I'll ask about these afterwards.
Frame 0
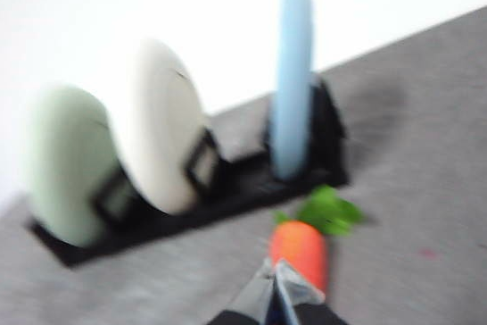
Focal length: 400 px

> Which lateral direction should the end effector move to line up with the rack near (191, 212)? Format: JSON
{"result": "left"}
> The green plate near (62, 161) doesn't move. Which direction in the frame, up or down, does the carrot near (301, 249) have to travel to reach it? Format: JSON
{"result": "up"}
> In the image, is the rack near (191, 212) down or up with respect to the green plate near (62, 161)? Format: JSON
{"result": "down"}
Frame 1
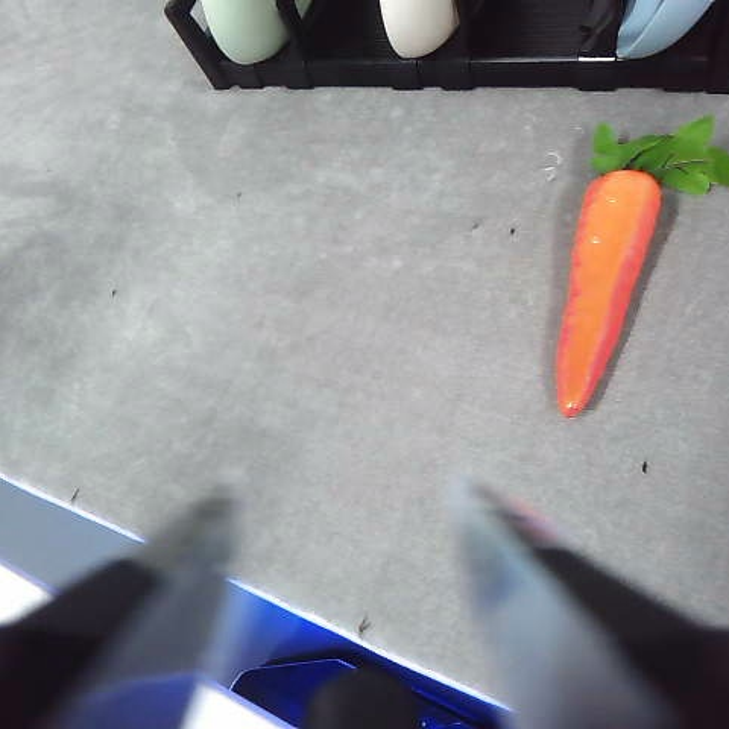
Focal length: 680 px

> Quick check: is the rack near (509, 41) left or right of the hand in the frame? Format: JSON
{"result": "right"}
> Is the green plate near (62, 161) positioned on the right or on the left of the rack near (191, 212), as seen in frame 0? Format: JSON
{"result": "left"}
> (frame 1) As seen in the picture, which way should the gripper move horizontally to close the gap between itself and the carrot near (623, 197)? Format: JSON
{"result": "right"}
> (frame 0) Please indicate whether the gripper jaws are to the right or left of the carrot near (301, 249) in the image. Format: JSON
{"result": "left"}
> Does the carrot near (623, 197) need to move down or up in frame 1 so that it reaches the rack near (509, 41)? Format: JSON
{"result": "up"}
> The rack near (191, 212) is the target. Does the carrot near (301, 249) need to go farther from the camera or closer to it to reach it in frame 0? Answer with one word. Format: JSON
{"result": "farther"}
